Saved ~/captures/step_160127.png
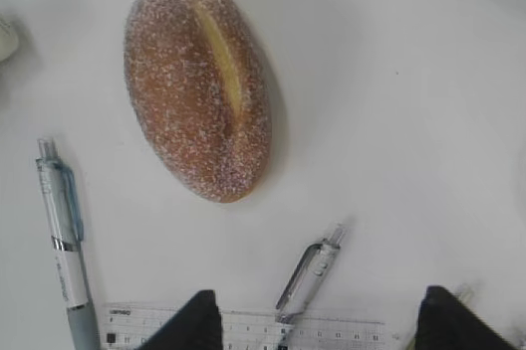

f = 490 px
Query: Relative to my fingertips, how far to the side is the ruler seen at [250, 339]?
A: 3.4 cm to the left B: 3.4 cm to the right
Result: A: 3.4 cm to the left
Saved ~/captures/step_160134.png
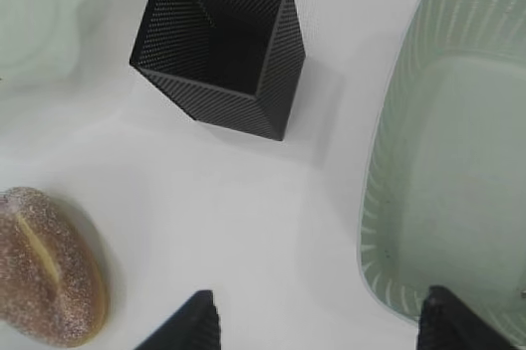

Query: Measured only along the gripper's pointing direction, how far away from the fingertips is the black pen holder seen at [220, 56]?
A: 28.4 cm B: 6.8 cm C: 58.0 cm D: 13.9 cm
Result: A: 28.4 cm
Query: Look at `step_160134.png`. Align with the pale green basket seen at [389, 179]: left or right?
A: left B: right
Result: B: right
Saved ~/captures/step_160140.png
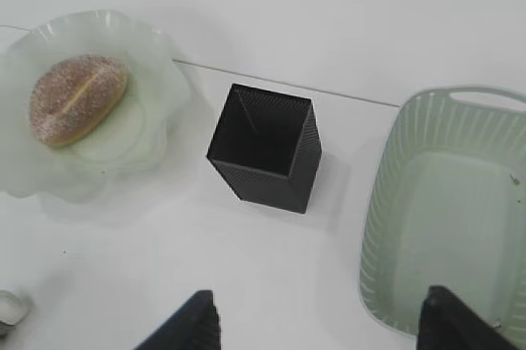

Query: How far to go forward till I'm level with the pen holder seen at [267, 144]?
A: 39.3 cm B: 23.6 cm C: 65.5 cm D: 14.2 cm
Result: A: 39.3 cm
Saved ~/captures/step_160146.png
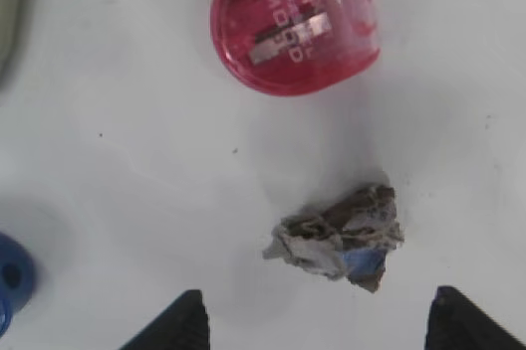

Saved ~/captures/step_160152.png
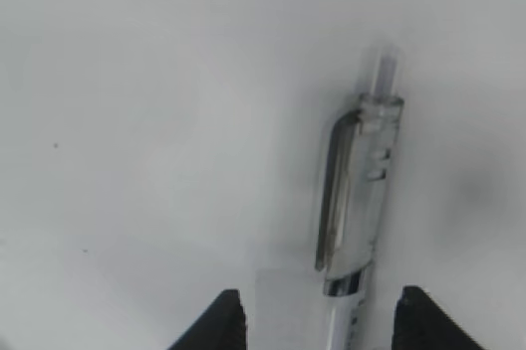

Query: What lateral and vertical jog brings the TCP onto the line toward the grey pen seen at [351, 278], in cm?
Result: 0.9 cm to the right, then 0.3 cm up
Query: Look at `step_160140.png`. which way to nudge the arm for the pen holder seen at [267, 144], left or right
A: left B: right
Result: A: left
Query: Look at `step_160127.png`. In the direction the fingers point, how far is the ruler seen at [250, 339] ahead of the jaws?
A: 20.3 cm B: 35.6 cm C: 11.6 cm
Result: C: 11.6 cm
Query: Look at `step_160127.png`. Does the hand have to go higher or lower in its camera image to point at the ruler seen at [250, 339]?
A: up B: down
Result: B: down
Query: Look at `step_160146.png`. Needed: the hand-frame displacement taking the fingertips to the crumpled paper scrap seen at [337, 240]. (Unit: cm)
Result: 0.6 cm to the right, then 0.7 cm up, then 1.9 cm forward
